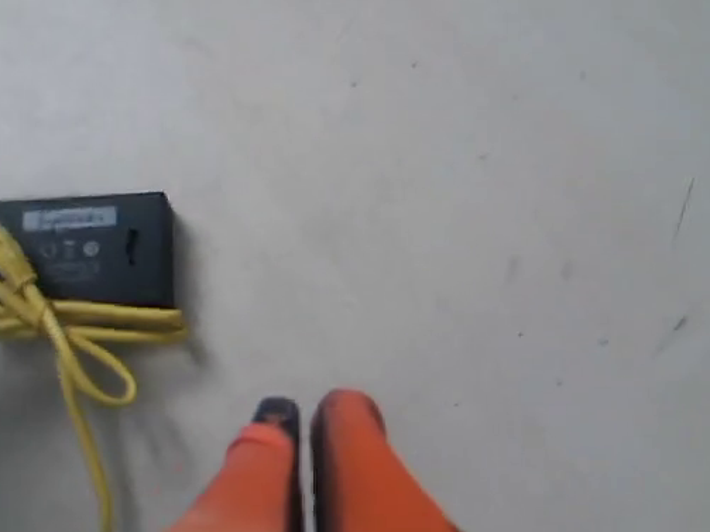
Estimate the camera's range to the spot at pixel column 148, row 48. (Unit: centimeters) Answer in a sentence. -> The spot at pixel column 148, row 48 is at a depth of 35.6 cm.
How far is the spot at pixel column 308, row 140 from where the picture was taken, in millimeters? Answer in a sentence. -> Looking through the camera, the spot at pixel column 308, row 140 is about 349 mm away.
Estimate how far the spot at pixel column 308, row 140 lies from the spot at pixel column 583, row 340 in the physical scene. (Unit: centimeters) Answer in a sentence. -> The distance separating the spot at pixel column 583, row 340 and the spot at pixel column 308, row 140 is roughly 16.4 cm.
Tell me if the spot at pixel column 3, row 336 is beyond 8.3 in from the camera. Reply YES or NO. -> YES
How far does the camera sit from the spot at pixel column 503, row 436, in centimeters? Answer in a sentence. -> From the viewpoint of this photo, the spot at pixel column 503, row 436 is 32.2 cm away.
